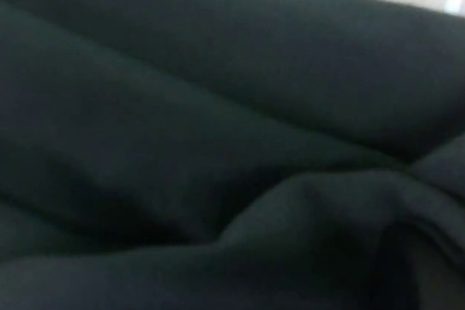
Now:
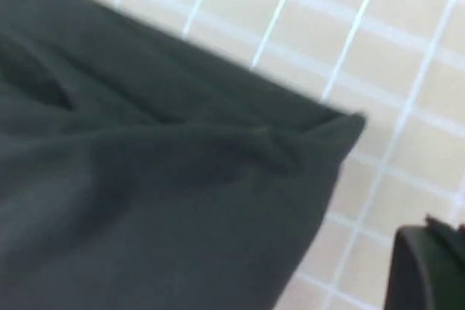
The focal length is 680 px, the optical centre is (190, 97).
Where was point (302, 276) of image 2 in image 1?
out of view
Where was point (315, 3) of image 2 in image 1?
out of view
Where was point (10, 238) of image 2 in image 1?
out of view
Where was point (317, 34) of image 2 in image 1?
out of view
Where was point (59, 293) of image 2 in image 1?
out of view
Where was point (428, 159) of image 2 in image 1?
out of view
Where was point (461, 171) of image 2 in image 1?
out of view
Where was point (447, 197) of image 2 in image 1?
out of view
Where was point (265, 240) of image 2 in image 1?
out of view
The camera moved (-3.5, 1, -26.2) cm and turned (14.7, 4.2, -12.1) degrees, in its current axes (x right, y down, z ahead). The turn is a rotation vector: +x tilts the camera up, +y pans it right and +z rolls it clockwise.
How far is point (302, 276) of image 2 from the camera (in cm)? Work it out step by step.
Same point in image 1: out of view, so can't triangulate
Estimated depth ≈ 39.8 cm
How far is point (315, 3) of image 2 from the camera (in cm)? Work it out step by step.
Same point in image 1: out of view, so can't triangulate
Estimated depth ≈ 42.8 cm
